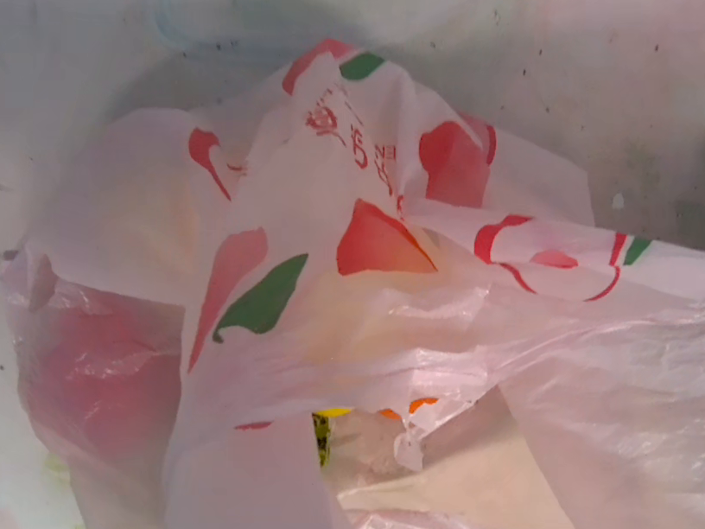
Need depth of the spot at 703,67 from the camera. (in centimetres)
38.4 cm, roughly.
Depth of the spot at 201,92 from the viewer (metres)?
Its depth is about 0.347 m.
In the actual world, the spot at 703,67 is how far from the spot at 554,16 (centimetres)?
11.9 cm or so.
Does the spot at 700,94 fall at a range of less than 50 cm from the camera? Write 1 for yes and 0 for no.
1
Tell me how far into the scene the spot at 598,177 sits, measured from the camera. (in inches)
It's roughly 14.5 in from the lens.
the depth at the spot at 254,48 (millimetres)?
It's about 352 mm away.
